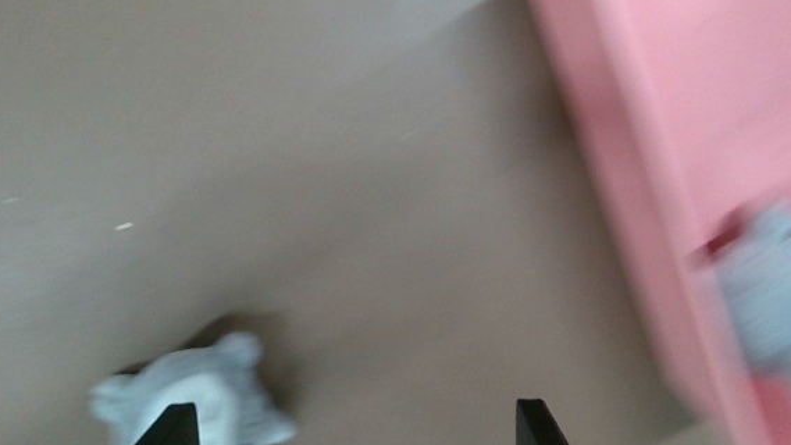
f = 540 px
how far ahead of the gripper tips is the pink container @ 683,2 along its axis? 180 mm
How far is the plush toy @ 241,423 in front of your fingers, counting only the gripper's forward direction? 162 mm
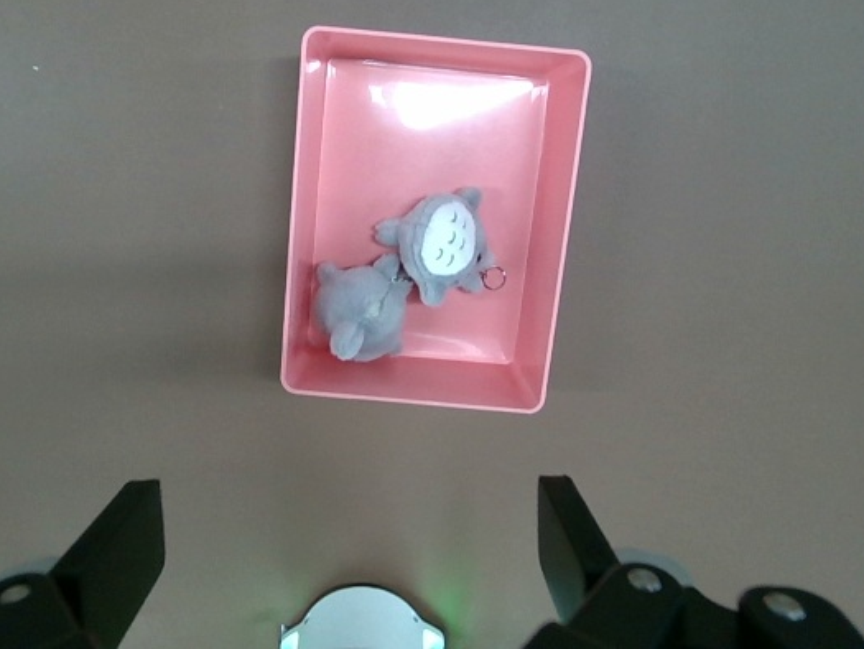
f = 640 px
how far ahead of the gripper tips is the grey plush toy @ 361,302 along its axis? 441 mm
